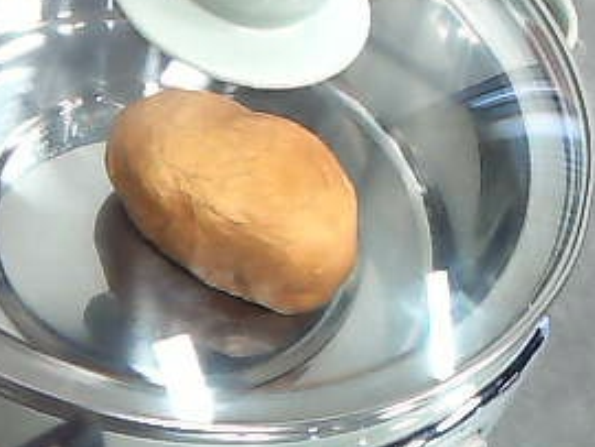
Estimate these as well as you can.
1. What's the range from the camera to pixel column 505, row 243?
~32.2cm
2. Which one is less deep in the scene, pixel column 369, row 307 or pixel column 250, row 78?
Pixel column 250, row 78
3. Estimate, in the real 3D scene, the distance from pixel column 591, row 263 to pixel column 505, row 243.
~17.6cm
4. how far away is pixel column 247, row 117 from the camera in this shot
~34.0cm
5. So is pixel column 214, row 104 further from the camera than 20cm, would you say? Answer yes or no.
Yes
6. How far away from the viewer does pixel column 153, row 371 sit?
~35.9cm
7. Depth reading at pixel column 591, row 263?
~48.0cm
